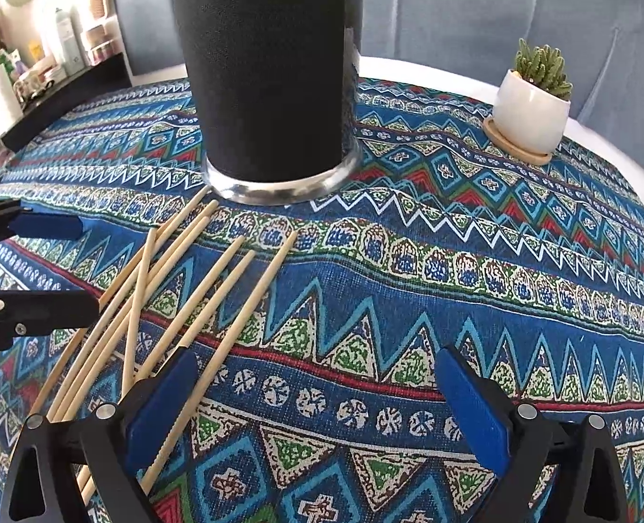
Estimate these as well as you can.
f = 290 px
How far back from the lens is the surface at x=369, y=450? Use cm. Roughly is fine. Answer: Roughly 9 cm.
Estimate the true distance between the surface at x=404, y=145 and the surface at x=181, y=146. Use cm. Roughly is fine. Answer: ~19 cm
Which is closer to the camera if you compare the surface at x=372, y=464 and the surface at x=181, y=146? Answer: The surface at x=372, y=464 is in front.
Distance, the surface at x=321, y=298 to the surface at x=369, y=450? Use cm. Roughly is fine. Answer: I'd say 7 cm.
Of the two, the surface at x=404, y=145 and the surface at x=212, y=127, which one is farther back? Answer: The surface at x=404, y=145, by depth.
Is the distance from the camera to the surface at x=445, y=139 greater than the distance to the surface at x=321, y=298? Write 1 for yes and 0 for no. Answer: 1
